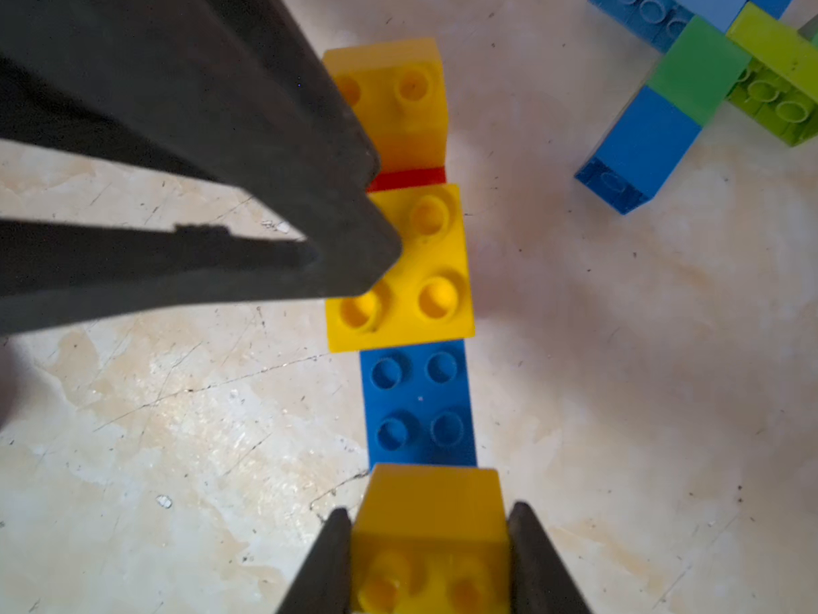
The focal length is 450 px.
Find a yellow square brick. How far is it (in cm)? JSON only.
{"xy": [429, 534], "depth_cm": 8.7}
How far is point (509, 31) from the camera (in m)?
0.240
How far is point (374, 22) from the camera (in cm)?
24.4
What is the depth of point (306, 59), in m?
0.083
